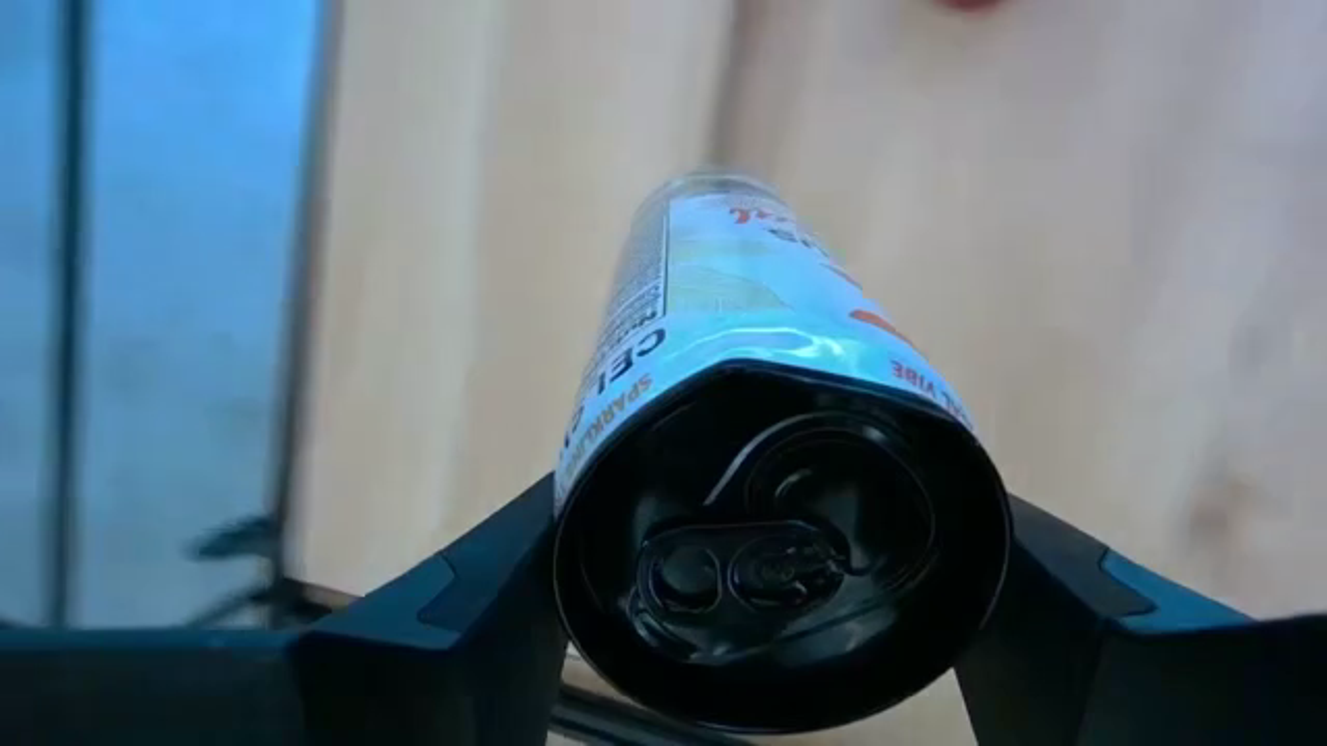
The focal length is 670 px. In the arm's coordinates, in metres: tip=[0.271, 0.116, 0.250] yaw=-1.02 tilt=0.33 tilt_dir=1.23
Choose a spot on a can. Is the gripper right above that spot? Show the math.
Can: pixel (780, 548)
Spot straight below the gripper: (731, 497)
Offset right in the picture ≈ 0.010 m
Offset up in the picture ≈ 0.002 m
Picture right, in the arm's axes = (cos(yaw), sin(yaw)) = (cos(-1.02), sin(-1.02)) = (0.523, -0.852)
Picture up, in the arm's axes = (-sin(yaw), cos(yaw)) = (0.852, 0.523)
Move = offset right × picture right + offset up × picture up = 0.010 × (0.523, -0.852) + 0.002 × (0.852, 0.523) = (0.007, -0.007) m
New position = tip + move = (0.271, 0.116) + (0.007, -0.007) = (0.278, 0.109) m
Distance to move = √(0.007² + (-0.007)²) = 0.010 m
Lined up (within 0.02 m)? 0.010 < 0.02, so yes
